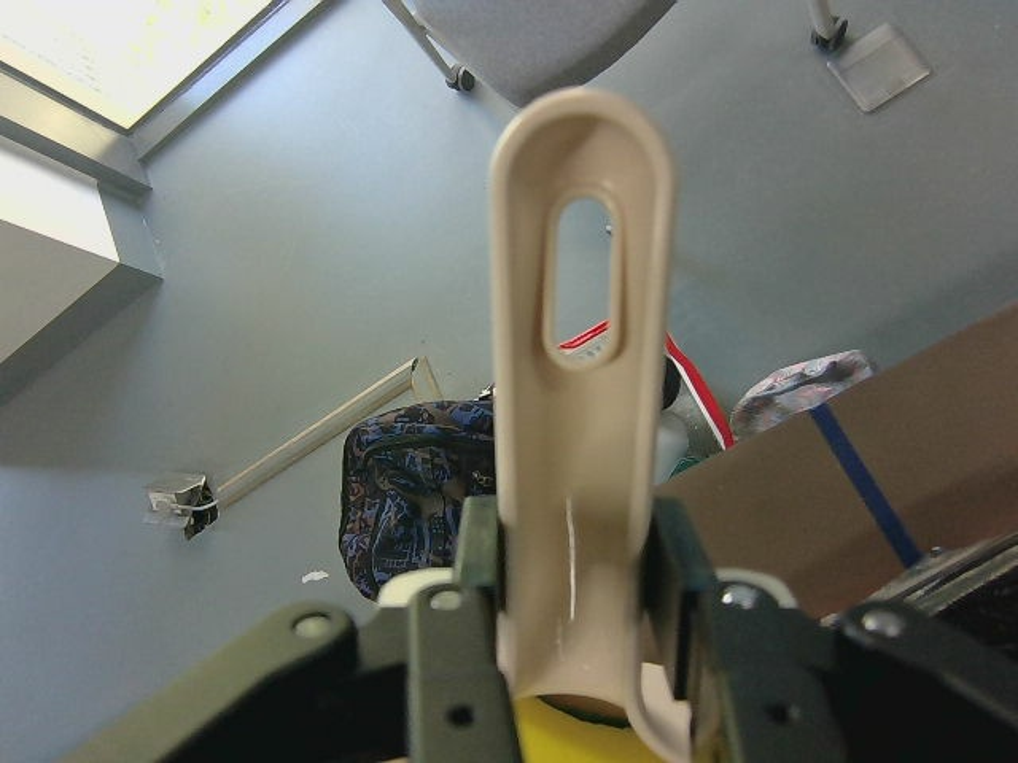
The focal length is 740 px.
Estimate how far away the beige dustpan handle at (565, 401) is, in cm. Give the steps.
Physical size ≈ 3.0 cm
Endpoints: (498, 401), (659, 401)
Size in the image = 659 − 498 = 161 px
Depth = focal length × physical size ÷ size in the image = 740 × 3.0 ÷ 161 = 13.8 cm
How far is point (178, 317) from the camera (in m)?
1.892
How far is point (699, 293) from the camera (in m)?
1.294
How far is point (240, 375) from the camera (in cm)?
174.5
